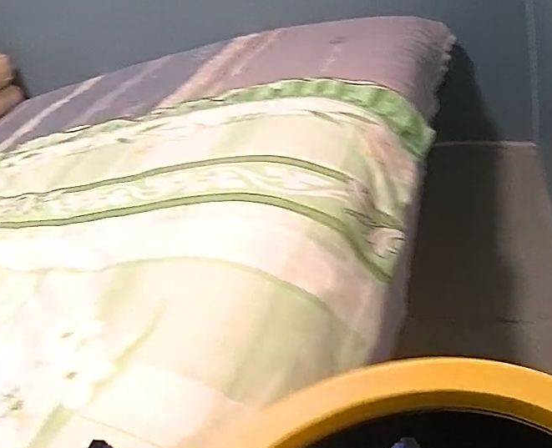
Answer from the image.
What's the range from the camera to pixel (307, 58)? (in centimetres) 118.0 cm
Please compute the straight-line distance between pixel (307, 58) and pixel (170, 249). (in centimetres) 83.4 cm
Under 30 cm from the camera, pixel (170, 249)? No
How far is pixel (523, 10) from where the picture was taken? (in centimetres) 137.7 cm
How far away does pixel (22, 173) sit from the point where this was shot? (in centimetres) 92.6 cm
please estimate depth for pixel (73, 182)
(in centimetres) 77.5 cm
